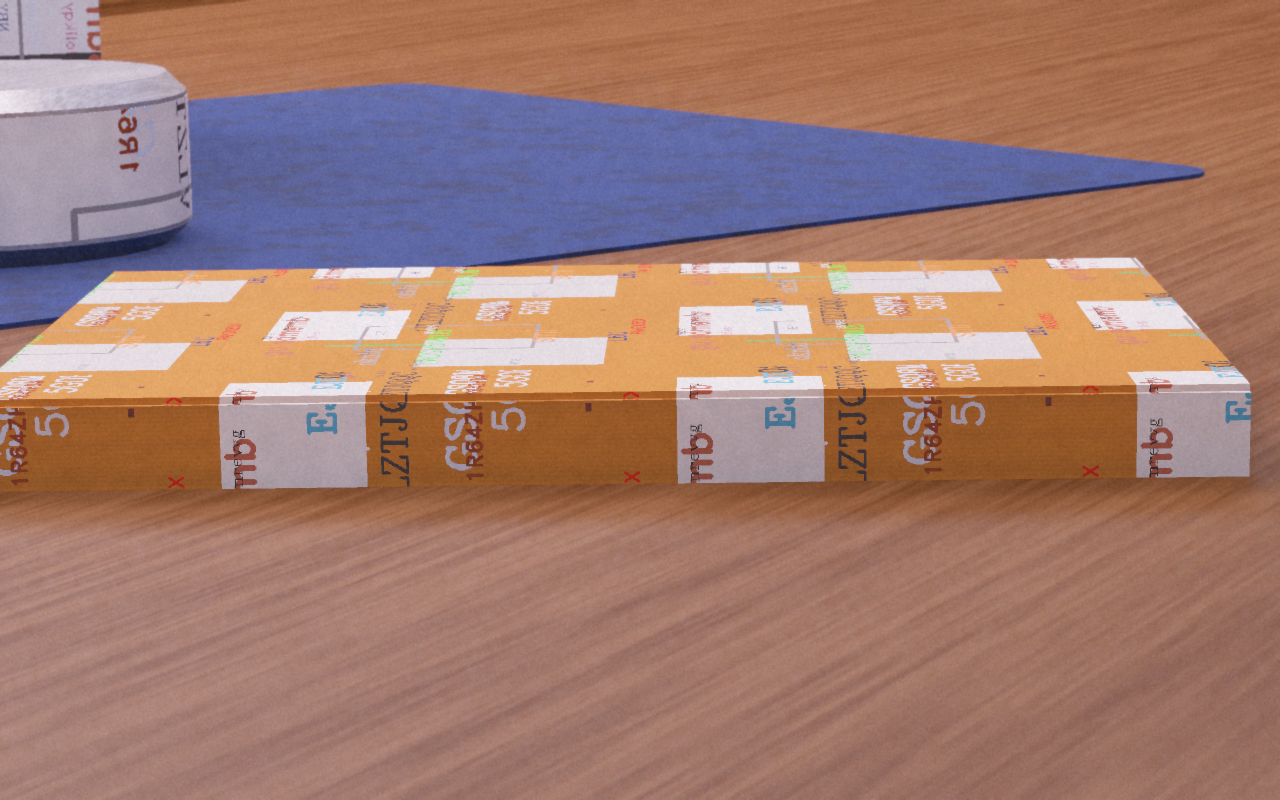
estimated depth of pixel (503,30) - 126.6 cm.
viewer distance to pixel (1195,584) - 38.5 cm.
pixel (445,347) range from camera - 48.1 cm.
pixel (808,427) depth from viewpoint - 44.3 cm.
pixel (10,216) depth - 64.3 cm.
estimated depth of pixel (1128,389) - 44.3 cm.
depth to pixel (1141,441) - 44.3 cm.
